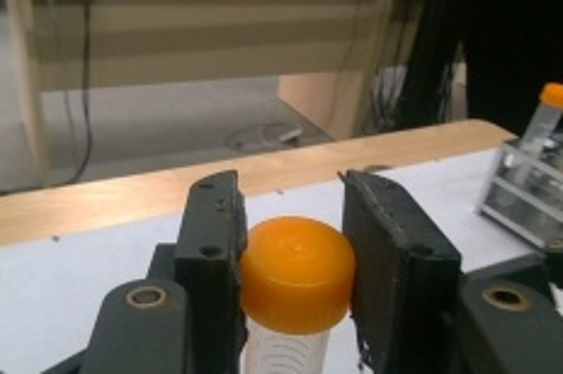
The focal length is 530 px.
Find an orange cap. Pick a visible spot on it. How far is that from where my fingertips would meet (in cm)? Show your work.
Where the fingertips would meet: pixel (284, 218), depth ≈ 11.2 cm
Orange cap: pixel (299, 258), depth ≈ 9.1 cm
Ahead = object depth - fingertip depth = 9.1 - 11.2 = -2.1 cm
Right of the fingertips ≈ 0.1 cm
Down from the fingertips ≈ 0.7 cm
Total distance = √(ahead² + right² + down²) = √((-2.1)² + 0.1² + 0.7²) = 2.2 cm
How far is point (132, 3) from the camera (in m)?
1.455
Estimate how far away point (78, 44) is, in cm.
145.3
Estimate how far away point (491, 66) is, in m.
1.425
